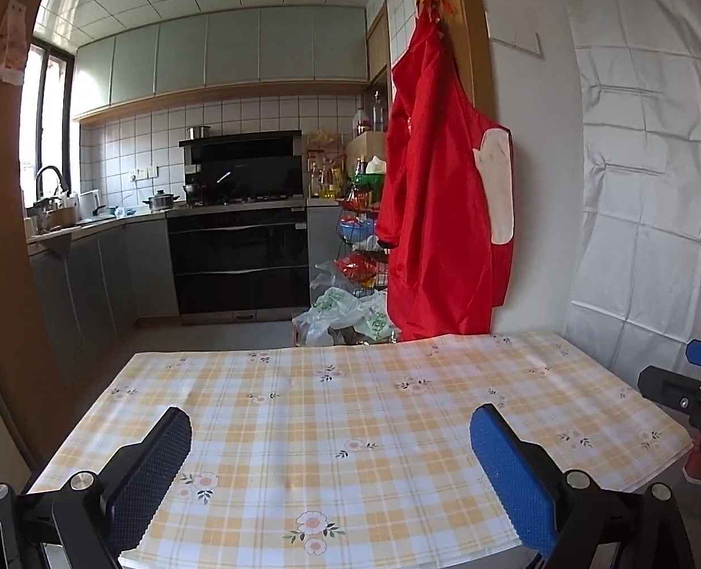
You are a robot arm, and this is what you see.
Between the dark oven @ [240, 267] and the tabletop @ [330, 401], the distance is 170cm.
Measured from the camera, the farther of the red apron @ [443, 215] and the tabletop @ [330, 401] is the red apron.
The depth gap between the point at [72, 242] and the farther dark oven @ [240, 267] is 86cm.
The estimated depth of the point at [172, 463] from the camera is 9cm.
